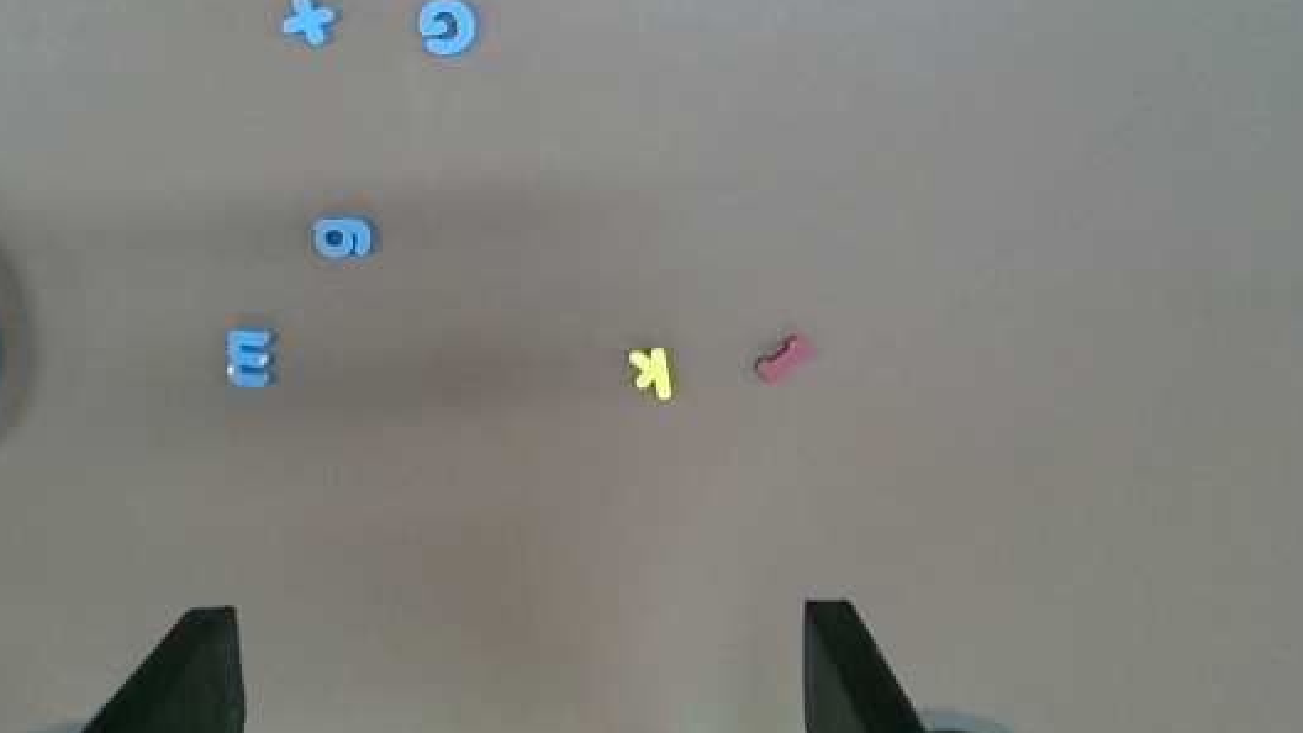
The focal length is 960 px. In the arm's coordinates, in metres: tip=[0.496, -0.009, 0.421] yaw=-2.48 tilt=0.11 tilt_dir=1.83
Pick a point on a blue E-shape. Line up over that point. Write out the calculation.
Blue E-shape: at (445, 23)
Going straight down, the gripper lands at: (592, 217)
Offset right in the picture ≈ -0.084 m
Offset up in the picture ≈ 0.116 m
Picture right, in the arm's axes = (cos(yaw), sin(yaw)) = (cos(-2.48), sin(-2.48)) = (-0.789, -0.614)
Picture up, in the arm's axes = (-sin(yaw), cos(yaw)) = (0.614, -0.789)
Move = offset right * picture right + offset up * picture up = -0.084 * (-0.789, -0.614) + 0.116 * (0.614, -0.789) = (0.138, -0.040) m
New position = tip + move = (0.496, -0.009) + (0.138, -0.040) = (0.634, -0.049) m
Length of the move = sqrt(0.138^2 + (-0.040)^2) = 0.144 m
Lined up already (within 0.02 m)? 0.144 >= 0.02, so no
